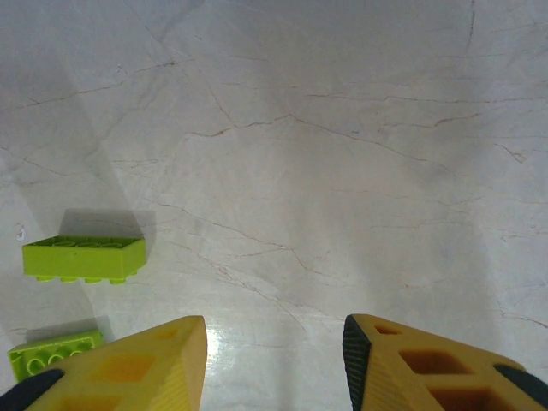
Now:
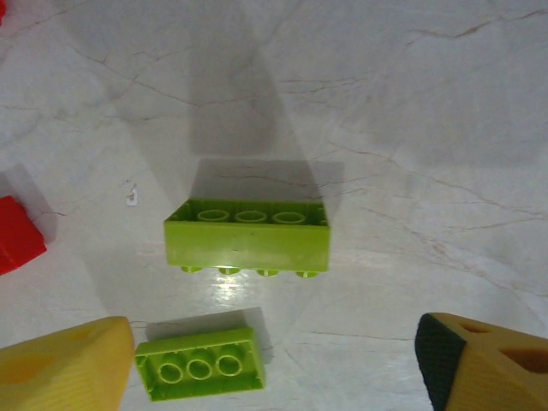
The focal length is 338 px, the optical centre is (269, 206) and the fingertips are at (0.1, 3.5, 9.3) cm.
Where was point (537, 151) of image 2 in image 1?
[272, 204]
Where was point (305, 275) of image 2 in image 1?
[114, 282]
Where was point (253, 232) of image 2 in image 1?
[76, 252]
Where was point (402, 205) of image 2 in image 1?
[194, 240]
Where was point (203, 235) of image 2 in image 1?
[45, 254]
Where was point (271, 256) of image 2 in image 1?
[87, 268]
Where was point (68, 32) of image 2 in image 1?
out of view
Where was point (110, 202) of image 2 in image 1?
[6, 238]
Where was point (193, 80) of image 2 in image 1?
[61, 160]
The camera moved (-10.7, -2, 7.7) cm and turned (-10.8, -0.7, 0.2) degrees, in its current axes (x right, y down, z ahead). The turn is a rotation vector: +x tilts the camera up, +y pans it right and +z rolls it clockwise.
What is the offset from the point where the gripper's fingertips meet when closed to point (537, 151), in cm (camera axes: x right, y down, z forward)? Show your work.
Match in image 1: (272, 204)
Lens distortion: small
Without the rotation = (272, 204) rotated by (10.8, 0.7, -0.2) degrees = (276, 139)
Parallax in x = 276 - 537 = -261 px
Pixels from centre = 276 - 269 = 7 px
Depth = (focal length * move right - pixels from centre * move ahead) / parallax = (338 * (-10.7) - 7 * 7.7) / (-261) = (-3616.6 - 53.9) / (-261) = -3670.5 / (-261) = 14.1 cm
Right of the camera = (x - centre x) * depth / focal length = (537 - 269) * 14.1 / 338 = 11.2 cm
Down from the camera = (y - centre y) * depth / focal length = (151 - 206) * 14.1 / 338 = -2.3 cm
From the fingertips = (right, down, depth) - fingertips = (11.2, -2.3, 14.1) - (0.1, 3.5, 9.3) = (11.1, -5.8, 4.8) cm
Is that point where the fingertips would close? no
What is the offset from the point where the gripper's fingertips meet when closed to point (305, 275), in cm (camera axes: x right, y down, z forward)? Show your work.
Match in image 1: (114, 282)
Lens distortion: small
Without the rotation = (114, 282) rotated by (10.8, 0.7, -0.2) degrees = (123, 217)
Parallax in x = 123 - 305 = -182 px
Pixels from centre = 123 - 269 = -146 px
Depth = (focal length * move right - pixels from centre * move ahead) / parallax = (338 * (-10.7) - (-146) * 7.7) / (-182) = (-3616.6 - (-1124.2)) / (-182) = -2492.4 / (-182) = 13.7 cm
Right of the camera = (x - centre x) * depth / focal length = (305 - 269) * 13.7 / 338 = 1.5 cm
Down from the camera = (y - centre y) * depth / focal length = (275 - 206) * 13.7 / 338 = 2.8 cm
From the fingertips = (right, down, depth) - fingertips = (1.5, 2.8, 13.7) - (0.1, 3.5, 9.3) = (1.4, -0.7, 4.4) cm
Is that point where the fingertips would close? no
